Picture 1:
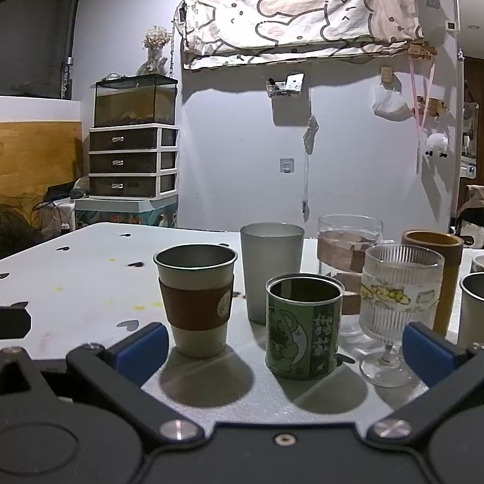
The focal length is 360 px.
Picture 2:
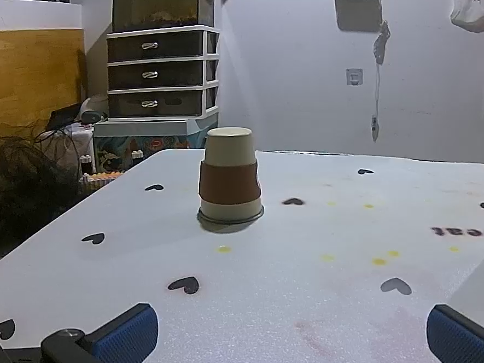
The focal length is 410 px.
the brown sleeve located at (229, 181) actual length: 7.0 cm
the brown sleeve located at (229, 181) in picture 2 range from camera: 46.6 cm
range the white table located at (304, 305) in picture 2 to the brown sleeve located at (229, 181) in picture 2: 19.7 cm
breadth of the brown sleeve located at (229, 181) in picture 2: 4.4 cm
